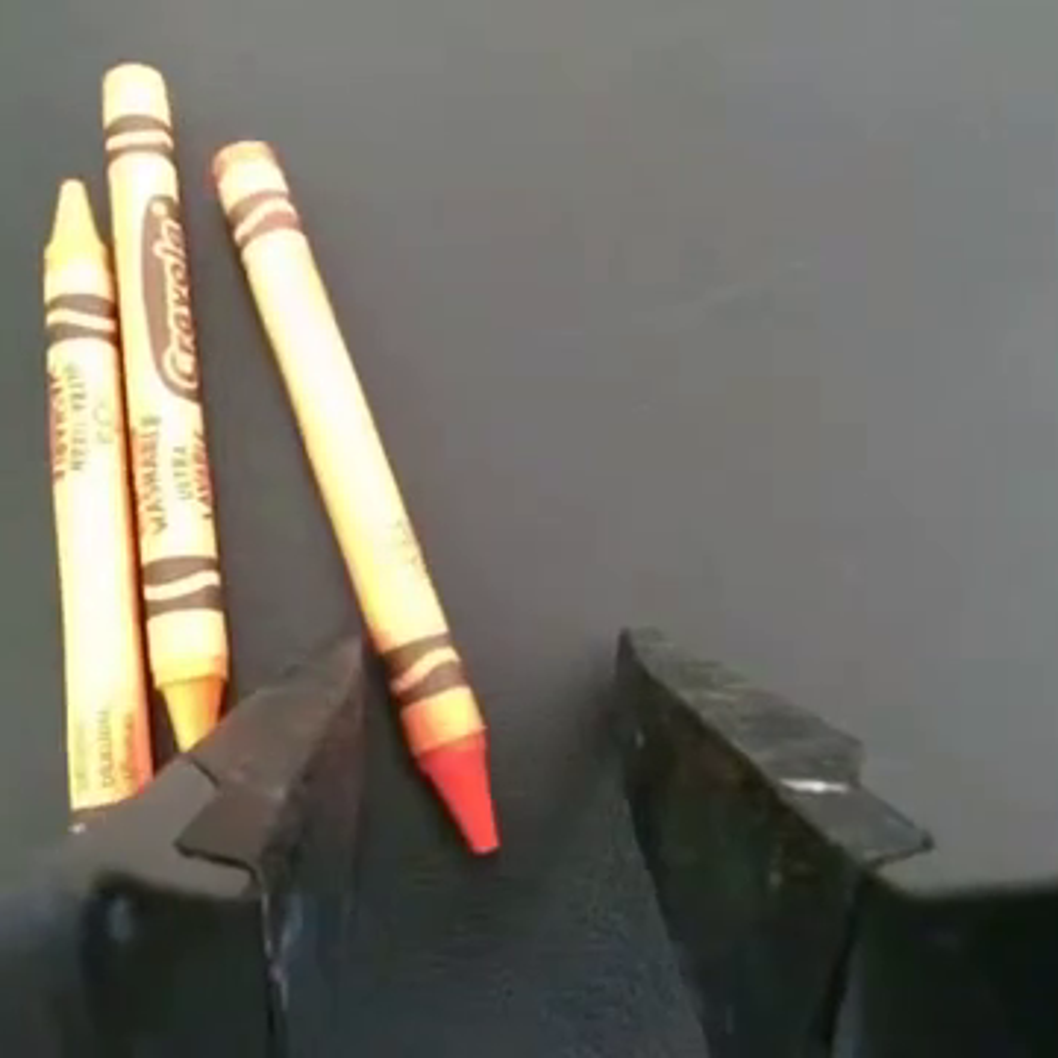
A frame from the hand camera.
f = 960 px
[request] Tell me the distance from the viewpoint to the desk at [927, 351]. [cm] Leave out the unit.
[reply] 12.7
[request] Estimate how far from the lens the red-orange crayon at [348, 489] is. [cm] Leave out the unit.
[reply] 11.4
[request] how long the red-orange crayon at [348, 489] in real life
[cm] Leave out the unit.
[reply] 9.6
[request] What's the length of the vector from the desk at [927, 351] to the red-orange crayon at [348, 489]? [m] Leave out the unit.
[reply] 0.080
